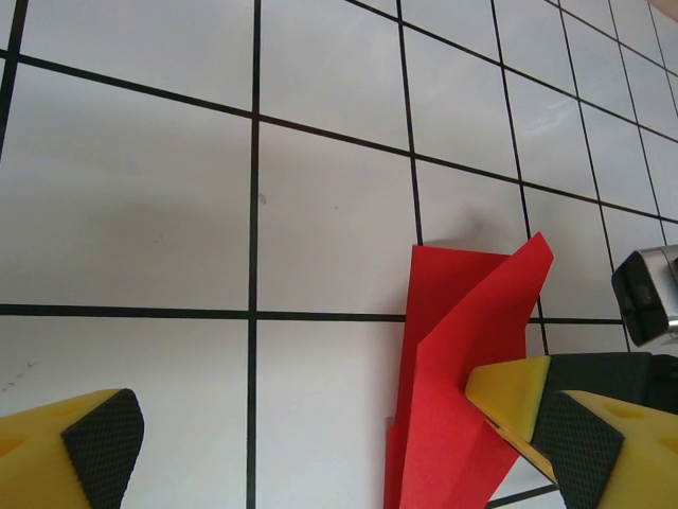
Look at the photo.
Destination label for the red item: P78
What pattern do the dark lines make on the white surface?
A grid of squares
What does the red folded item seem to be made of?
It seems to be made of paper or thin card.
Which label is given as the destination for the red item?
P78
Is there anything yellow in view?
Yes, there is.
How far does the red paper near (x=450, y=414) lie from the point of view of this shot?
Estimated at 20.1 cm.
